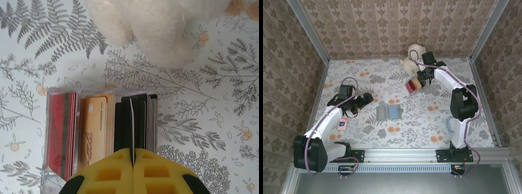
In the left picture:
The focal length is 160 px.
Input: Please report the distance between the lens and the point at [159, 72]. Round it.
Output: 21 centimetres
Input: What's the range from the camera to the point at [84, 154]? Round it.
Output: 16 centimetres
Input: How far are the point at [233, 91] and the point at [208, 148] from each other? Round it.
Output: 8 centimetres
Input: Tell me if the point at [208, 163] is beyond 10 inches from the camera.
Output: no
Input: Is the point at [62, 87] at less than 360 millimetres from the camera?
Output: yes
